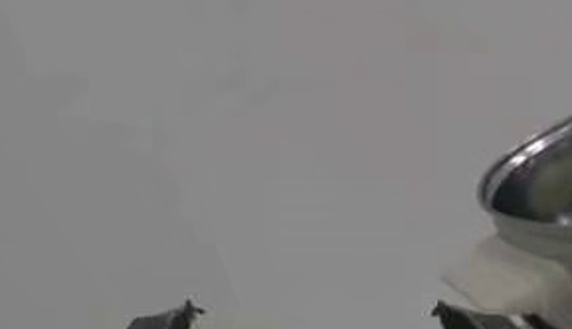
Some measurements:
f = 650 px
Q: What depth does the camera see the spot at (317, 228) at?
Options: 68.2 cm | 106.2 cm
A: 68.2 cm
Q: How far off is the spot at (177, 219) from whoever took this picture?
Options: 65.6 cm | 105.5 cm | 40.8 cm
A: 65.6 cm
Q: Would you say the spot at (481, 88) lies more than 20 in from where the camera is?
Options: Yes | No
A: Yes
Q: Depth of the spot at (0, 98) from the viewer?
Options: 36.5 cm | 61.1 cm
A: 61.1 cm
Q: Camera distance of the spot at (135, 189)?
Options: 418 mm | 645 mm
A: 645 mm
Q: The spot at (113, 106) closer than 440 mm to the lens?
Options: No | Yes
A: No
